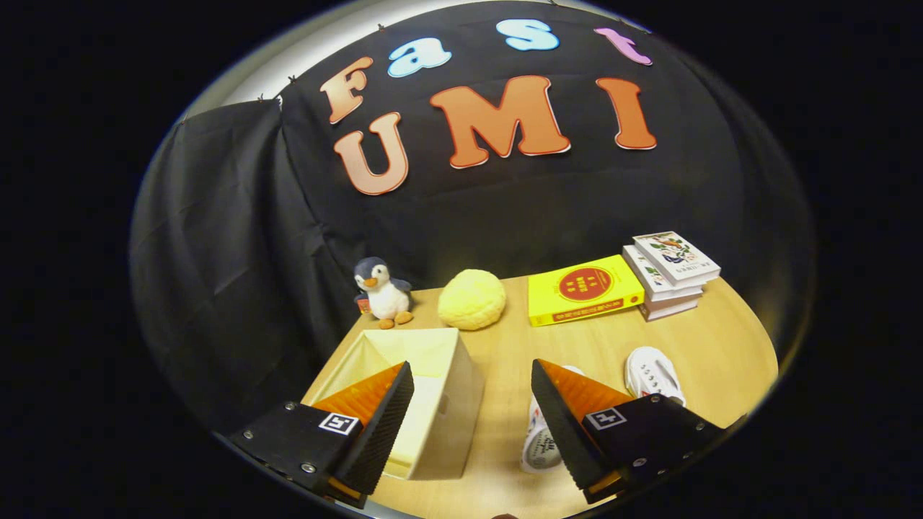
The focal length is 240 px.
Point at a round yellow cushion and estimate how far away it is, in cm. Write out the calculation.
Position in the image: (472, 299)
Opposite edges: (442, 290), (504, 310)
Size in pixels = √((504 - 442)² + (310 - 290)²) = 65 px
True size ≈ 15.0 cm
Depth = focal length · true size / size in pixels = 240 · 15.0 / 65 = 55.4 cm
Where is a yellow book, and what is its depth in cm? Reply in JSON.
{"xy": [584, 288], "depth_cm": 48.6}
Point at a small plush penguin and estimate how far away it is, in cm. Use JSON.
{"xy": [382, 292], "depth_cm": 63.6}
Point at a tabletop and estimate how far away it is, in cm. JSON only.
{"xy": [505, 346], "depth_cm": 46.7}
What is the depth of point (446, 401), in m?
0.230
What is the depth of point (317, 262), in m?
0.921
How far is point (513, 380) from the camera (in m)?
0.377
